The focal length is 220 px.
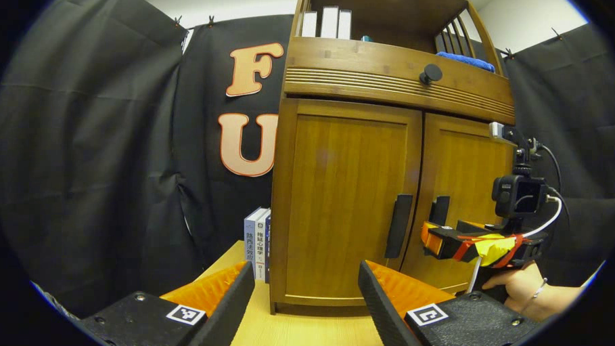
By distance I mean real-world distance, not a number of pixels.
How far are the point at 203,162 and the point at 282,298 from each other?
83.7 cm

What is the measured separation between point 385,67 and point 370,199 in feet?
0.974

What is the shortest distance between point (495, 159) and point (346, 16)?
55.6cm

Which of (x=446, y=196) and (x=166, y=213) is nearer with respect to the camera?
(x=446, y=196)

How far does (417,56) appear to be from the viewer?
0.355m

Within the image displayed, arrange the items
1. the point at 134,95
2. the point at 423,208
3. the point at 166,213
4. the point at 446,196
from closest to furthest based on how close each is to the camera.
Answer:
the point at 446,196, the point at 423,208, the point at 134,95, the point at 166,213

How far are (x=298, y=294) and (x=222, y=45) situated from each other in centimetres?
128.1

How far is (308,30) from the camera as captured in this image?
0.453 m

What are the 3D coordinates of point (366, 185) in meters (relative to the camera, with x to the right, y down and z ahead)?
(0.110, 0.027, 0.393)

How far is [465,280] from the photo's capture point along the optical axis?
40.8 cm

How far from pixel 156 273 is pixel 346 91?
3.901ft

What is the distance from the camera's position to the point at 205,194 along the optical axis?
102.0cm

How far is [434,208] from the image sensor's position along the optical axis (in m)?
0.364

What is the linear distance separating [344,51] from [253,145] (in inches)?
27.20

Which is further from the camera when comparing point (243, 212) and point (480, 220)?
point (243, 212)

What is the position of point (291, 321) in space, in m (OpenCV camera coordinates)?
(-0.044, 0.458, 0.453)

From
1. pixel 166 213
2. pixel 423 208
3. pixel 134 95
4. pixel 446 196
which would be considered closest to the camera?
pixel 446 196

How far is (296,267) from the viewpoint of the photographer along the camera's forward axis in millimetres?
418

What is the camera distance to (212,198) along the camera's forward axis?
1026mm

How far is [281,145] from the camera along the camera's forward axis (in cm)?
39.1

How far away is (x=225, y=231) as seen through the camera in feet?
3.473

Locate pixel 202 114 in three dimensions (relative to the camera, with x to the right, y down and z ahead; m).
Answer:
(-0.534, -0.330, 0.969)

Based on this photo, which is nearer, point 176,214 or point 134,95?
point 134,95
